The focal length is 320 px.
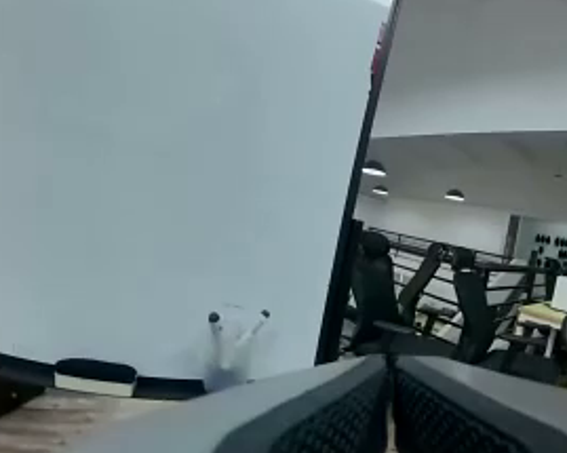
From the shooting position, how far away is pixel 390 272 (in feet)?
6.867

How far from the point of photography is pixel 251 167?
1.688 ft

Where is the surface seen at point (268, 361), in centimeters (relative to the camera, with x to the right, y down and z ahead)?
(-3.3, 23.7, 55.9)

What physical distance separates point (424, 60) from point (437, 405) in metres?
3.818

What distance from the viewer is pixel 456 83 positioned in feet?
8.735

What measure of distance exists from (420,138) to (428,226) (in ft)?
6.099

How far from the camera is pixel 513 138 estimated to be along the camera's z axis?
2215 millimetres

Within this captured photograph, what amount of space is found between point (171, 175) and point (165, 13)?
24.9 centimetres

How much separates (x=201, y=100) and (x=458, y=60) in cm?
322.5

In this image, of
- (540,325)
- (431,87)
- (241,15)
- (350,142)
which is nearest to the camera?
(241,15)

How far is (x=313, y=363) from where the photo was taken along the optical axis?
58.4 cm

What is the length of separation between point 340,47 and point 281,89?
5.66 inches

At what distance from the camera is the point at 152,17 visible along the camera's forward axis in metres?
0.439

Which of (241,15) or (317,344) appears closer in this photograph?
(241,15)

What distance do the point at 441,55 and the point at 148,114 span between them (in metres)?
3.435

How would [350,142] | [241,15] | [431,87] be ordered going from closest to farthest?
[241,15], [350,142], [431,87]

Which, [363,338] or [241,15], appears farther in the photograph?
[363,338]

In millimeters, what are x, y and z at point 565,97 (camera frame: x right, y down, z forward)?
(2133, -1018, 1694)

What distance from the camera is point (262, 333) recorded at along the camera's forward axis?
0.552 m

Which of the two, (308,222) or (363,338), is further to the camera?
(363,338)

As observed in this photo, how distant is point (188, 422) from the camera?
0.067m

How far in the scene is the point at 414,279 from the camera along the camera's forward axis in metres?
2.430

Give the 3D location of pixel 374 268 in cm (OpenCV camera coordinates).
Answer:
(57.4, 28.1, 200.1)
